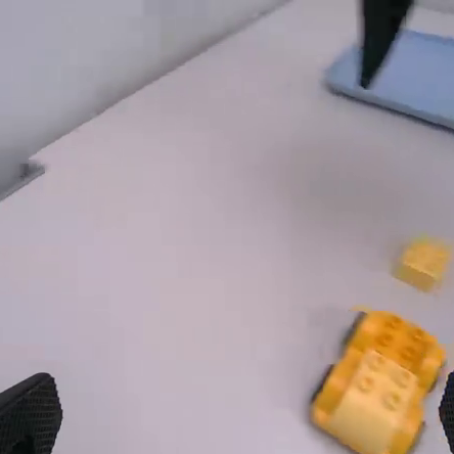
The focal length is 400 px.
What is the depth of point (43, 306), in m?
0.287
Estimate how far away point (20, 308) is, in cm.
28.4
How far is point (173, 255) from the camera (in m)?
0.327
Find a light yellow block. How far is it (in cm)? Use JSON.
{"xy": [421, 265], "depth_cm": 31.4}
